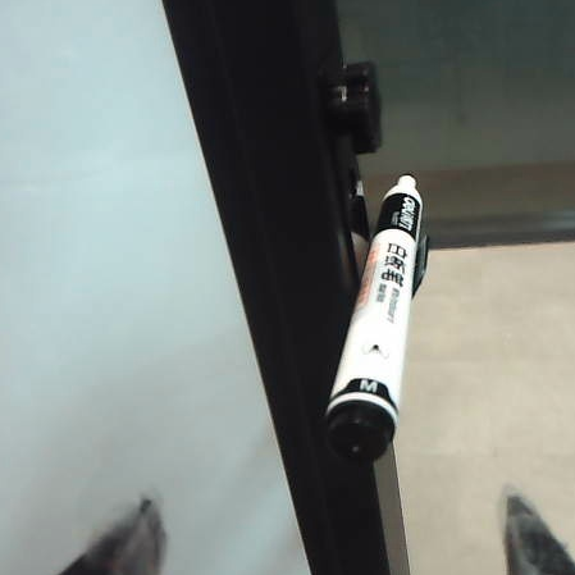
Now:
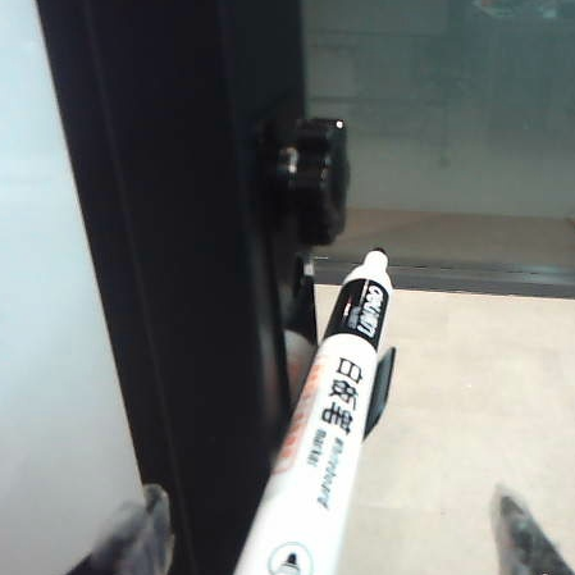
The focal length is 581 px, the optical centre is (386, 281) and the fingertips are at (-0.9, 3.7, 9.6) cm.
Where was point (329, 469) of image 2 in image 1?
[392, 304]
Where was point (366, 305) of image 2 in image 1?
[403, 210]
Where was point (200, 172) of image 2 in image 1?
[285, 107]
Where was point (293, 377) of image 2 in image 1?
[358, 258]
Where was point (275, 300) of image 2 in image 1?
[342, 199]
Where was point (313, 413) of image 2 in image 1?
[375, 275]
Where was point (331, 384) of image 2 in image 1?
[385, 259]
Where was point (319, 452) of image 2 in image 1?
[383, 295]
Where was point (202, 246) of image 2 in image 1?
[291, 161]
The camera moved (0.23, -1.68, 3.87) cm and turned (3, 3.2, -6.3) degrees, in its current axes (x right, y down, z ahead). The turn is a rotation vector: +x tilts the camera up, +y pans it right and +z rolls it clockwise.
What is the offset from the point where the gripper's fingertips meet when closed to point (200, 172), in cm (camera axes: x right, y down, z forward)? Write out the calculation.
Match in image 1: (285, 107)
Lens distortion: small
With the camera's turn undone = (285, 107) rotated by (-3, -3.2, 6.3) degrees = (271, 126)
Disparity in x = 271 - 200 = 71 px
Pixels from centre = 271 - 386 = -115 px
Depth = (focal length * move right - pixels from centre * move ahead) / disparity = (581 * 0.23 - (-115) * 3.87) / 71 = (133.63 - (-445.05)) / 71 = 578.68 / 71 = 8.2 cm
Right of the camera = (x - centre x) * depth / focal length = (200 - 386) * 8.2 / 581 = -2.6 cm
Down from the camera = (y - centre y) * depth / focal length = (172 - 281) * 8.2 / 581 = -1.5 cm
From the fingertips = (right, down, depth) - fingertips = (-2.6, -1.5, 8.2) - (-0.9, 3.7, 9.6) = (-1.7, -5.2, -1.4) cm
If I closed now, would that point be between the fingertips? no
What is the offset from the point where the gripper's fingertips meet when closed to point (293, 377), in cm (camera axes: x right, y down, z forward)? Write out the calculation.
Match in image 1: (358, 258)
Lens distortion: small
With the camera's turn undone = (358, 258) rotated by (-3, -3.2, 6.3) degrees = (326, 284)
Disparity in y = 284 - 377 = -93 px
Pixels from centre = 284 - 281 = 3 px
Depth = (focal length * move down - pixels from centre * move ahead) / disparity = (581 * (-1.68) - 3 * 3.87) / (-93) = (-976.08 - 11.61) / (-93) = -987.69 / (-93) = 10.6 cm
Right of the camera = (x - centre x) * depth / focal length = (293 - 386) * 10.6 / 581 = -1.7 cm
Down from the camera = (y - centre y) * depth / focal length = (377 - 281) * 10.6 / 581 = 1.8 cm
From the fingertips = (right, down, depth) - fingertips = (-1.7, 1.8, 10.6) - (-0.9, 3.7, 9.6) = (-0.8, -1.9, 1.0) cm
If I closed now, would that point be between the fingertips? no
